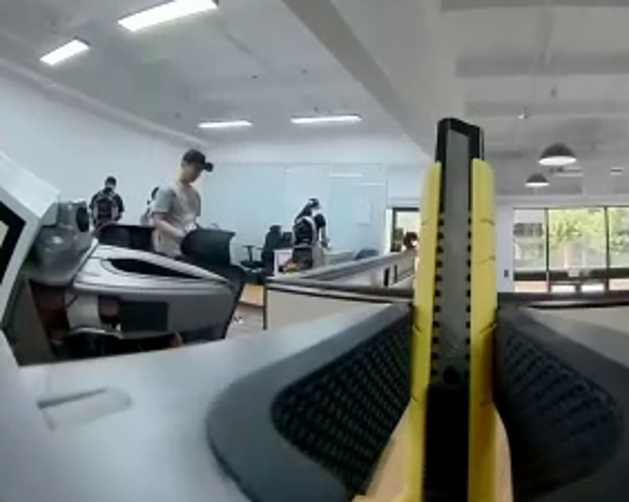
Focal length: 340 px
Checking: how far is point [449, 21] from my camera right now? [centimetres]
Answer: Around 324.0 centimetres.
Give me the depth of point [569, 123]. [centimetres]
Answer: Depth: 489.7 centimetres.
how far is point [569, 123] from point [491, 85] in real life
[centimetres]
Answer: Just about 213.1 centimetres.
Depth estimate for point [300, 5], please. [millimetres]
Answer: Its depth is about 1328 millimetres.
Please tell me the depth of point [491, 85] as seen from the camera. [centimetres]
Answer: Somewhere near 449.8 centimetres.
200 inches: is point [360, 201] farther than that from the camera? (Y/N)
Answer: Y.
